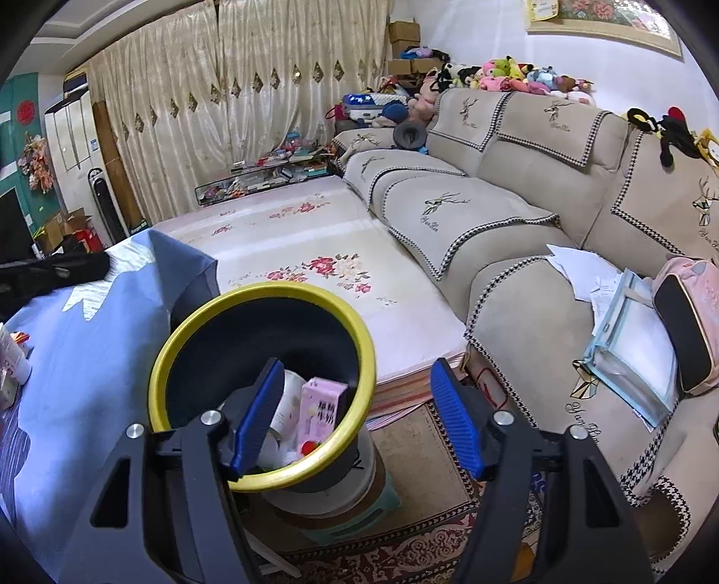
1. Let me know the depth of the pink strawberry milk carton @ (319, 413). [m]
Depth: 0.32 metres.
2. how far is it the spot at pixel (129, 203) to the spot @ (288, 404)
[m]
2.87 metres or so.
3. how far away is the beige sofa @ (517, 225) from the floral mat @ (315, 252)
[m]
Estimated: 0.89 metres.
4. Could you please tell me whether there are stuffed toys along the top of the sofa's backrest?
Yes, there are colourful stuffed toys along the top of the backrest.
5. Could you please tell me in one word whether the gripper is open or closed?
Open
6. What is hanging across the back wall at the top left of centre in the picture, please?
Cream patterned curtains
7. Checking: how far is the spot @ (288, 404) from my camera right now in m?
It's 0.34 metres away.
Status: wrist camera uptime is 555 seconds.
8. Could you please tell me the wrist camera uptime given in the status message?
The wrist camera uptime is 555 seconds.
